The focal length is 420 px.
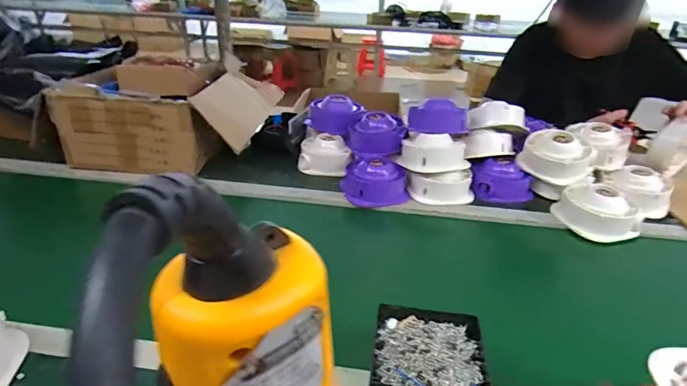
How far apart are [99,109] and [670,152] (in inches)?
49.96

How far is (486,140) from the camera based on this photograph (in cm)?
94.4

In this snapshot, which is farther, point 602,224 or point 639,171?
point 639,171

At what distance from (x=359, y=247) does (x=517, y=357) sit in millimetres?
464

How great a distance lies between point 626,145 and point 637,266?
0.879 ft

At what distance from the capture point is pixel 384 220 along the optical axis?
1023 millimetres

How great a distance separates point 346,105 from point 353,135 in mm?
131

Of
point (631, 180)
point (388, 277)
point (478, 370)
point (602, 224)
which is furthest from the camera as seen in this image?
point (388, 277)

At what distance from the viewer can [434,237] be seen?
106.0cm

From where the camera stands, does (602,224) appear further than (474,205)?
No

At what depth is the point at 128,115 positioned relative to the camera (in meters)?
0.824

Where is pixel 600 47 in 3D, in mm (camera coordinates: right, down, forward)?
(706, -399, 1162)

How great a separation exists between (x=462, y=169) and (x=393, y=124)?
0.610 feet

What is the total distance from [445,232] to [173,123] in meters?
0.677

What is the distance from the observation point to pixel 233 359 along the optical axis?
0.292 ft

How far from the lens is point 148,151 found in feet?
2.921

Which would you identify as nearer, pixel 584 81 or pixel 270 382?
pixel 270 382

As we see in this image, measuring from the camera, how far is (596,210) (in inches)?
30.91

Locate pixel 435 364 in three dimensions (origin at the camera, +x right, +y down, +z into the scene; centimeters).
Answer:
(9.4, 17.6, 43.4)

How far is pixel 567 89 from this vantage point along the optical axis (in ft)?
4.205

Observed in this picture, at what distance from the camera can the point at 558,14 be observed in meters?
1.191

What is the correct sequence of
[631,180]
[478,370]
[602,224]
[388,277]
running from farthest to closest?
[388,277] → [631,180] → [602,224] → [478,370]

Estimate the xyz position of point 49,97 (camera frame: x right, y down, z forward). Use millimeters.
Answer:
(-585, -191, 844)
